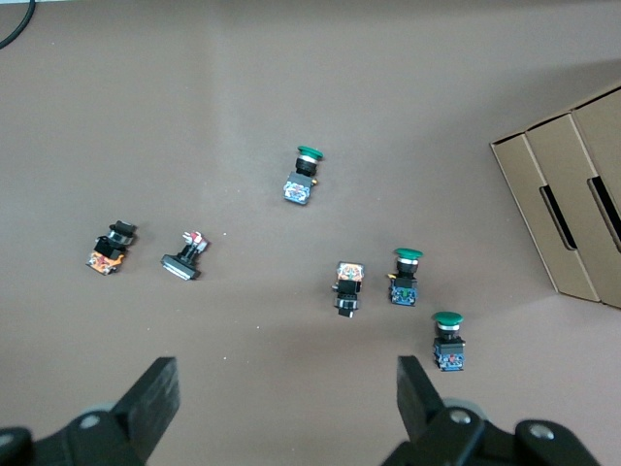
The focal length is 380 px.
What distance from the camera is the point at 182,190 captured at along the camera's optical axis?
0.546 metres

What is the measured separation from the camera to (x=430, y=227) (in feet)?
1.782

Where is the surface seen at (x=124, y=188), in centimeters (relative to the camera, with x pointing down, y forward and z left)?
(-6.7, 54.7, 27.6)

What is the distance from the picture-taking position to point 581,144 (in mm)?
377

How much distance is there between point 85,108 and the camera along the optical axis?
1.786 feet

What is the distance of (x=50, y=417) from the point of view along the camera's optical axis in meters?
0.558

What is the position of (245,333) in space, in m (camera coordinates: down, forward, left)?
(0.145, 0.550, 0.100)

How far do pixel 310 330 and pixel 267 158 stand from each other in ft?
0.845

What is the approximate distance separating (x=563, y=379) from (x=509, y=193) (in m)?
0.284

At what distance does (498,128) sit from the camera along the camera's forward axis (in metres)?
0.538

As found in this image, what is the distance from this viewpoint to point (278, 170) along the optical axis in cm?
54.4

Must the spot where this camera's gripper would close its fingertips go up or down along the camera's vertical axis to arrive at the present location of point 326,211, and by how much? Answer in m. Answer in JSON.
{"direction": "up", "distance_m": 0.094}

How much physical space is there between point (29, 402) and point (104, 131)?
1.374ft

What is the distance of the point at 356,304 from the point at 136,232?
0.336 meters

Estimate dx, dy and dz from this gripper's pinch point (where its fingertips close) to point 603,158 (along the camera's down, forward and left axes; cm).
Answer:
(-13.3, 19.6, -29.2)

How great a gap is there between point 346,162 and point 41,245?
46.6cm

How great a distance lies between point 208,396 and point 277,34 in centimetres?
53.9

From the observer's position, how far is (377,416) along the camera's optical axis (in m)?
0.552

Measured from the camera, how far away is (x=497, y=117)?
1.763ft

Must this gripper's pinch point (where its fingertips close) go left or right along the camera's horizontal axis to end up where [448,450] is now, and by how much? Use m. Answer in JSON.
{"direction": "right", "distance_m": 0.044}

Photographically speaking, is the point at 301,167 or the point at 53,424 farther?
the point at 53,424

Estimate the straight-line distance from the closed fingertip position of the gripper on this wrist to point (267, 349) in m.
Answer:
0.406

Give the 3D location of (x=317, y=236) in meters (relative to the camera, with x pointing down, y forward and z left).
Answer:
(0.003, 0.545, -0.007)
